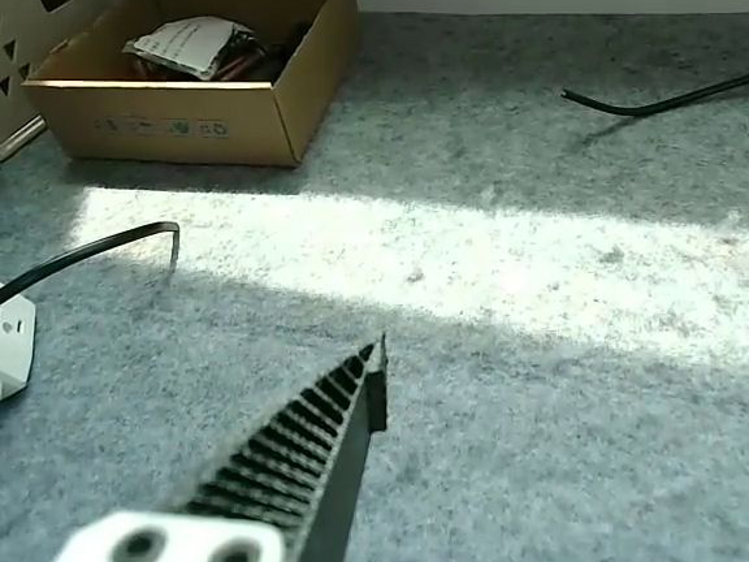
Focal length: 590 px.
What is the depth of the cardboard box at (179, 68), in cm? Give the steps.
Physical size ≈ 18.2 cm
Endpoints: (30, 76), (349, 61)
Size in the image = √((349 - 30)² + (76 - 61)²) = 319 px
Depth = focal length × physical size / size in the image = 590 × 18.2 / 319 = 33.7 cm
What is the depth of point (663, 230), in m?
0.26
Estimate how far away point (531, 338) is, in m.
0.23
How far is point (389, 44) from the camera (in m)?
0.41
